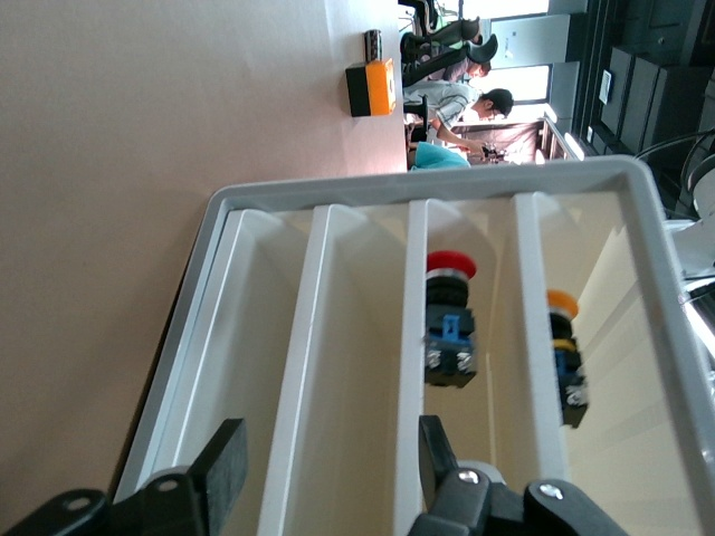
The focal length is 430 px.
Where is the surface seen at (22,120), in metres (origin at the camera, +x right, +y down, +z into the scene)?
(-0.142, -0.064, 0.180)

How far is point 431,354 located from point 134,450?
0.556 feet

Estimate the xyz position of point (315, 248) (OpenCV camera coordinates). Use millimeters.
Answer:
(-29, -16, 279)

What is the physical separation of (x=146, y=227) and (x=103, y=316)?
0.192 feet

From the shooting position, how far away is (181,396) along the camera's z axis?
24.9cm

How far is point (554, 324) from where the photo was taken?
262 millimetres

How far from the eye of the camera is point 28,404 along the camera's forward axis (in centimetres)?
18.2

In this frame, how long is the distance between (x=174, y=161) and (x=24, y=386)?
155 millimetres

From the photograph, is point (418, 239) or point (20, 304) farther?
point (418, 239)

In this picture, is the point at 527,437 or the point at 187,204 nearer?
the point at 527,437

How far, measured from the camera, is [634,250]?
0.817 feet

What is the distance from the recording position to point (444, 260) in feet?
0.87

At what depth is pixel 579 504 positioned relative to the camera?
0.323ft

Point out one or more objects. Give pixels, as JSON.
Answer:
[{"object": "drawer", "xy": [363, 370]}]

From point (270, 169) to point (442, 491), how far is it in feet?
1.19

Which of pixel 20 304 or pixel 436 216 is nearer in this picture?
pixel 20 304

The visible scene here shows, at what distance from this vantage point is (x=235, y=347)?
295 mm

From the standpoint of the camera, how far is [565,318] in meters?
0.27
